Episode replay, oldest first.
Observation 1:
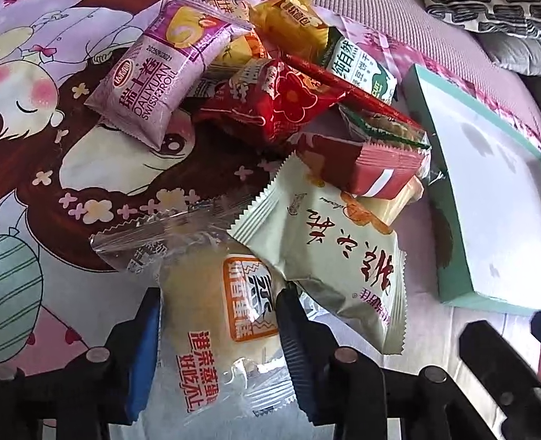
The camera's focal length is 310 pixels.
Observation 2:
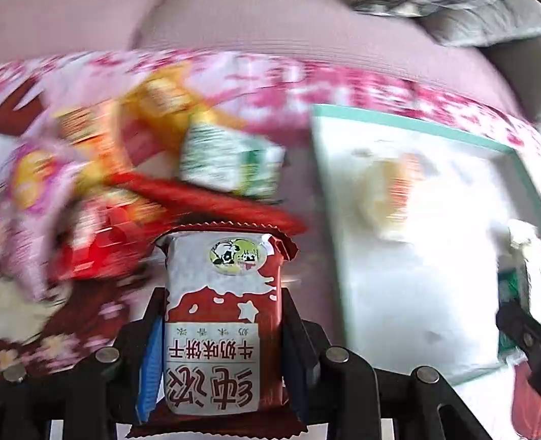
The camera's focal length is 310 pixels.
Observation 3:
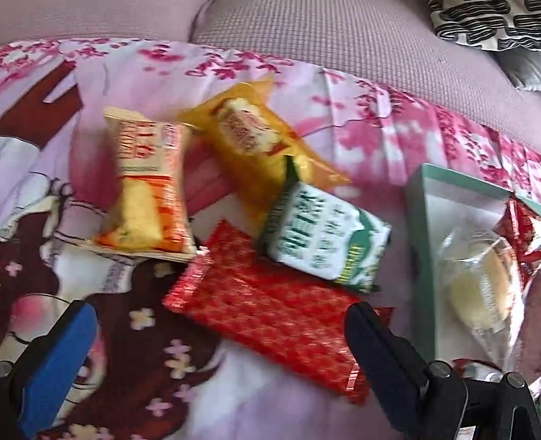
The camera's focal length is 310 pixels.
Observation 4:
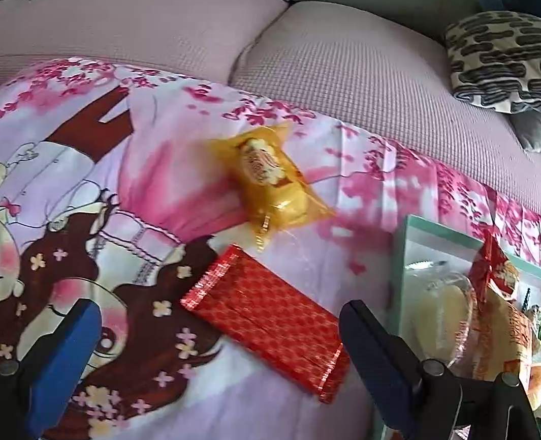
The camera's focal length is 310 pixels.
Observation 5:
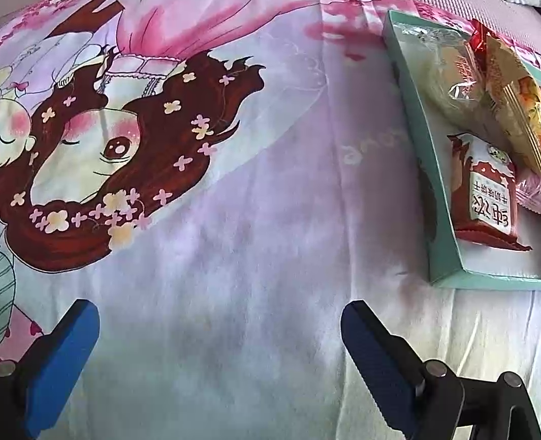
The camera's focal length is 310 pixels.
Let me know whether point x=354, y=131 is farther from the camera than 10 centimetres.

Yes

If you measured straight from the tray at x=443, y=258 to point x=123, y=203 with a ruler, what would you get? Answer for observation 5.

About 17.8 centimetres

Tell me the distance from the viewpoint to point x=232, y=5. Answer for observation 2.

About 41.1 centimetres

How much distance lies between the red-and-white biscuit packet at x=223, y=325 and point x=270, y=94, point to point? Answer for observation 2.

About 26.7 centimetres

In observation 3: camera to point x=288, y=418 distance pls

About 14.4 centimetres

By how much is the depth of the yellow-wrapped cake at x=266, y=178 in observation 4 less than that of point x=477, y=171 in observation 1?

4.3 centimetres

